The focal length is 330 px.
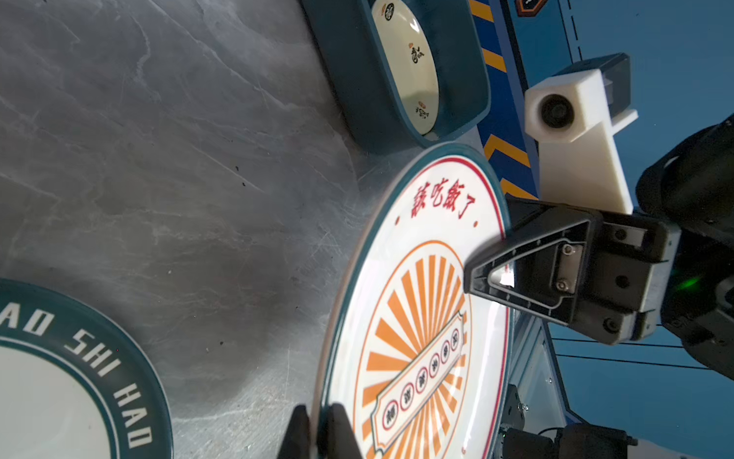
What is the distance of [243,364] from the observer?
0.215m

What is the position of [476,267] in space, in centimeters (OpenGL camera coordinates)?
(5.8, -2.0, -19.0)

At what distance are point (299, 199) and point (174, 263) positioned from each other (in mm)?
114

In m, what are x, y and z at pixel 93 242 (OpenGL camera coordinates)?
(-0.147, -0.006, -0.158)

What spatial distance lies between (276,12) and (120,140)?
0.595ft

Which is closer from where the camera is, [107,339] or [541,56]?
[107,339]

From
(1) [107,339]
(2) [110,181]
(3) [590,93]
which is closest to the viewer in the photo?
(1) [107,339]

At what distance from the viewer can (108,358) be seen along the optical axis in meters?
0.145

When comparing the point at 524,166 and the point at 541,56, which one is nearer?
the point at 541,56

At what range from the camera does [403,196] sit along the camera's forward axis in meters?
0.124

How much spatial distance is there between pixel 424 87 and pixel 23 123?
419 mm

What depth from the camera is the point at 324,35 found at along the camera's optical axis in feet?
0.985

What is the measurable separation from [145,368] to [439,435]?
15.6 cm

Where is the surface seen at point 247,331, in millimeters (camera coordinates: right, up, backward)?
(-85, -67, -221)

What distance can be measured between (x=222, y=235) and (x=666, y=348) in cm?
76.3

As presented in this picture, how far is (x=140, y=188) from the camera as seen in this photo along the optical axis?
18.0 centimetres

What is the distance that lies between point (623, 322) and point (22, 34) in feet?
1.150

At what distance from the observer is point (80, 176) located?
0.157 meters

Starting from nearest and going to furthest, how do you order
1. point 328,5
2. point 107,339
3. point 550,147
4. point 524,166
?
point 107,339 < point 550,147 < point 328,5 < point 524,166

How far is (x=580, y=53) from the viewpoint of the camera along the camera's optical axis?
0.578 m

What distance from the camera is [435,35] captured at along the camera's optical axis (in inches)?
18.40

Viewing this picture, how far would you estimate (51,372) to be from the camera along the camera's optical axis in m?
0.133

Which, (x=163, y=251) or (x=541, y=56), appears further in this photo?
(x=541, y=56)
